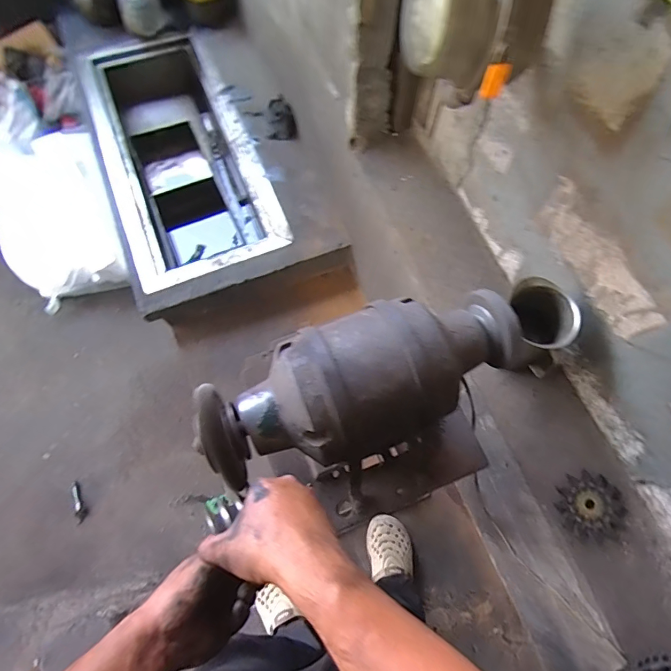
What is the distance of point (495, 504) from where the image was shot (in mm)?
1051

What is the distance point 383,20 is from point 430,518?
4.293 ft

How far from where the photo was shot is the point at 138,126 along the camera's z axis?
1694mm

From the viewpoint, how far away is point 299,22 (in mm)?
1195

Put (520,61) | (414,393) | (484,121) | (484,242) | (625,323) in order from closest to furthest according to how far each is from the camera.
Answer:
(414,393) < (520,61) < (625,323) < (484,121) < (484,242)

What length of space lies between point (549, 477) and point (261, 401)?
669 mm

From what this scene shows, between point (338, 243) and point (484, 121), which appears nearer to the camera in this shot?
point (484, 121)

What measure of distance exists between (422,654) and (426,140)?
1.100 m

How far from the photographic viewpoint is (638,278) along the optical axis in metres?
0.677

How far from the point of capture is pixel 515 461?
899mm

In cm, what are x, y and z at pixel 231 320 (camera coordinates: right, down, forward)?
(-37.9, -5.5, 154.2)

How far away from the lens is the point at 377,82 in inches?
39.47

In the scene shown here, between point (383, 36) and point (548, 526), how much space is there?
1072 millimetres

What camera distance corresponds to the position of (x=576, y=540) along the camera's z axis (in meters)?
0.821

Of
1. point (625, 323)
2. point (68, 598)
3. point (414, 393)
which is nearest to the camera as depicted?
point (414, 393)

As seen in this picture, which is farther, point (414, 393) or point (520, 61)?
point (520, 61)

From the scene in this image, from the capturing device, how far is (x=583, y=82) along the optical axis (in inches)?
25.33

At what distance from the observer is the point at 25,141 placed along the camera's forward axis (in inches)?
80.16

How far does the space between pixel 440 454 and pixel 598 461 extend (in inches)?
17.44

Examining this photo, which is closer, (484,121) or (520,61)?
(520,61)

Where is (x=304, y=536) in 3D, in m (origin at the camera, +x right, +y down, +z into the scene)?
(-0.026, 0.172, 0.364)

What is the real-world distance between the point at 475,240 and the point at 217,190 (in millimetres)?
1082

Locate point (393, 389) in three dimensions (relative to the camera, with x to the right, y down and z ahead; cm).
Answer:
(6.1, 5.7, 44.7)
